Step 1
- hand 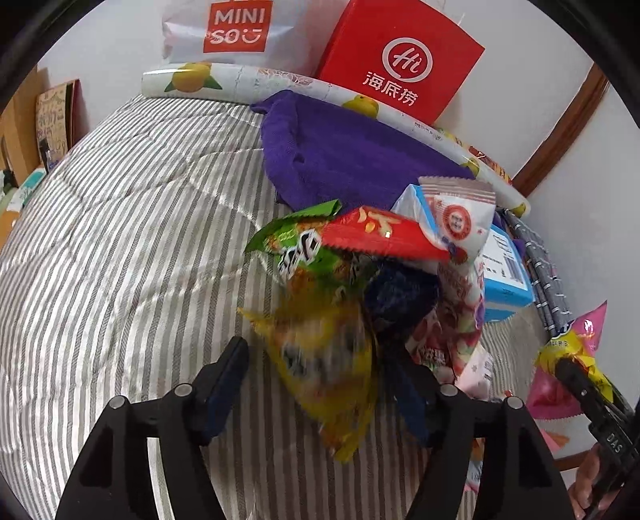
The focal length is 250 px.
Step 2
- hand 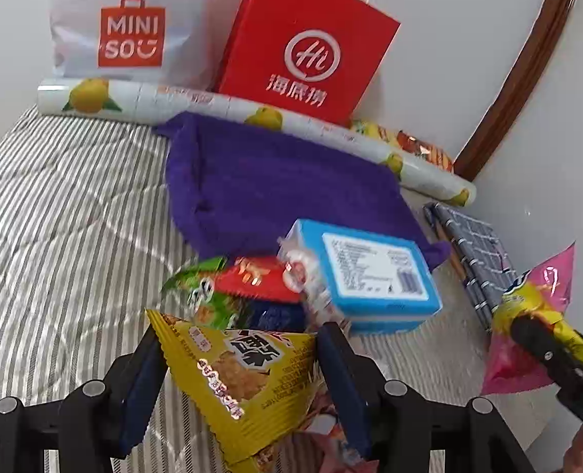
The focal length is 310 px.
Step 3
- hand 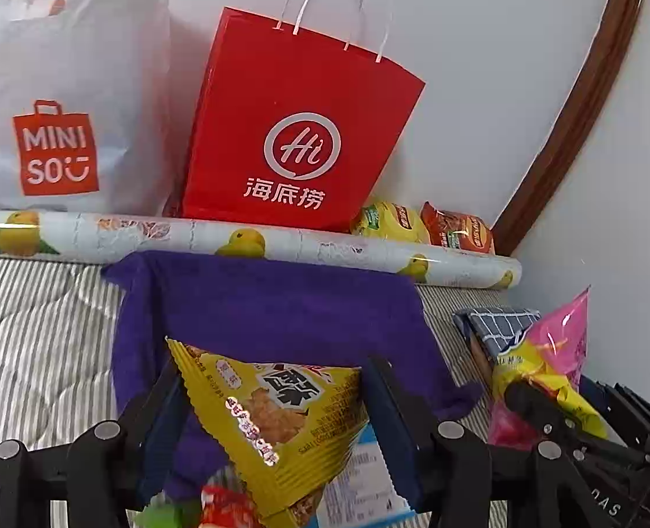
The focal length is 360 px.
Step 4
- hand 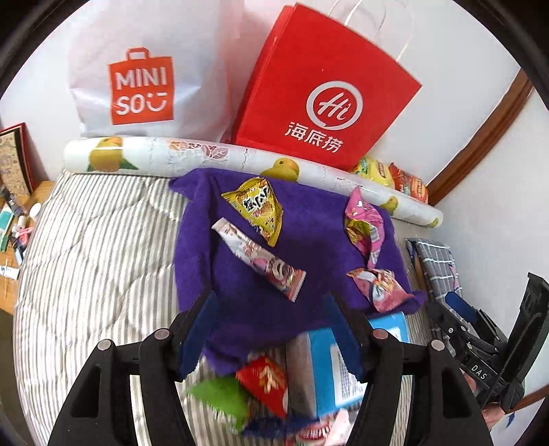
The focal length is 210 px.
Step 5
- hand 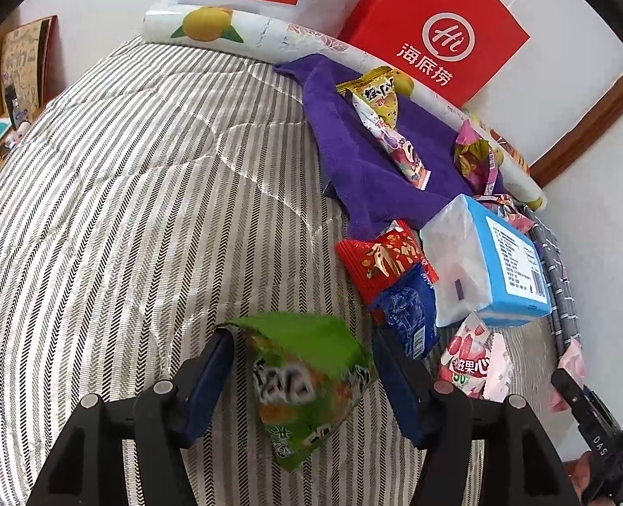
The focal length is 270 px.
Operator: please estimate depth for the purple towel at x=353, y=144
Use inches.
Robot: Depth: 6.6 inches.
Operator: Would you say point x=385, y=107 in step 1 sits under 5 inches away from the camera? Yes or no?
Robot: no
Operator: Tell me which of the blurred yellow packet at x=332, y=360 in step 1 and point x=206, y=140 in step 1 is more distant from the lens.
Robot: My answer is point x=206, y=140 in step 1.
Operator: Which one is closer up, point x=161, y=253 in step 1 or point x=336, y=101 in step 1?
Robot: Point x=161, y=253 in step 1, by the look of it.
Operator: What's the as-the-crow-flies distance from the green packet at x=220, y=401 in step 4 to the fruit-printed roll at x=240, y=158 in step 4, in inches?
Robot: Roughly 10.5 inches.
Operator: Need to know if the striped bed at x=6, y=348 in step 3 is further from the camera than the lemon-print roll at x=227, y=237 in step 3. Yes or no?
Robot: no
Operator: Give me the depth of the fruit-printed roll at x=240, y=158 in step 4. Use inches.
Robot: It's roughly 10.2 inches from the lens.
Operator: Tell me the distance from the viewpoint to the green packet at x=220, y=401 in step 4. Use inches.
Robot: 5.0 inches.
